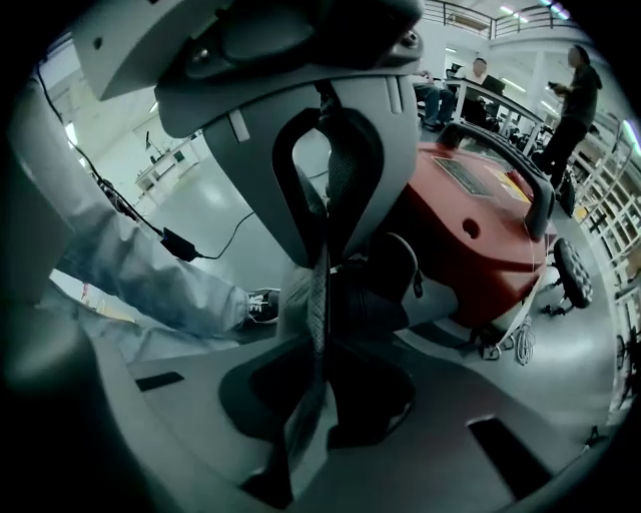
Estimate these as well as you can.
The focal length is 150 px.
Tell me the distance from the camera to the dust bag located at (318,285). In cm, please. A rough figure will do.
9 centimeters

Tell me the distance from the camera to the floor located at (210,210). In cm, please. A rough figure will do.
82 centimeters

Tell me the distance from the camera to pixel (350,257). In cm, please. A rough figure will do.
11 centimeters

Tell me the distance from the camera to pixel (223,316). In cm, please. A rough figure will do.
32 centimeters

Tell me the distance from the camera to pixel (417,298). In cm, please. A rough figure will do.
8 centimeters

